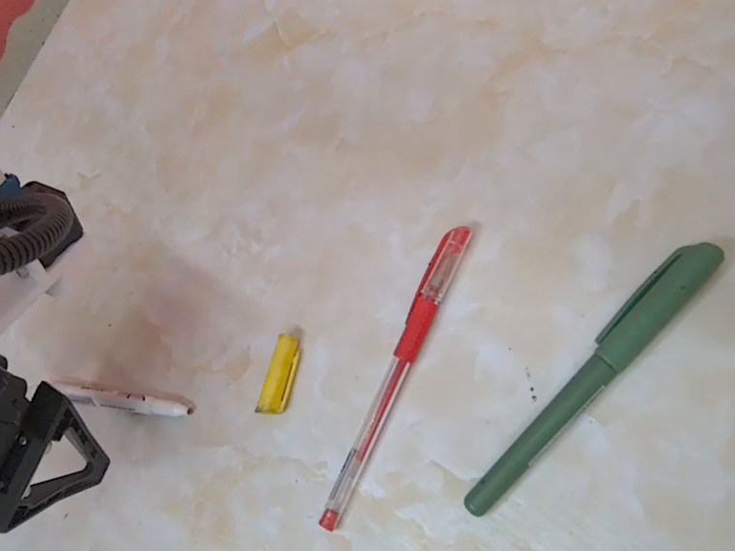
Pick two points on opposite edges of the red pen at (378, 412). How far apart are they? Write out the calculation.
Real span ~ 15.1 cm
Opposite edges: (326, 529), (461, 226)
Span in the image = sqrt((461 - 326)**2 + (529 - 226)**2) = 332 px
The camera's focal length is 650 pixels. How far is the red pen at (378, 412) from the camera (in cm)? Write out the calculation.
Distance from the camera = focal length * real span / span in the image = 650 * 15.1 / 332 = 29.6 cm
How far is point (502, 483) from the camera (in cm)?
27.6
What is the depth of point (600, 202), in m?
0.294
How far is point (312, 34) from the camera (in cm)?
41.5
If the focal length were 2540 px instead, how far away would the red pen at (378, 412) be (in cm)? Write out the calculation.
Distance from the camera = focal length * real span / span in the image = 2540 * 15.1 / 332 = 115.5 cm
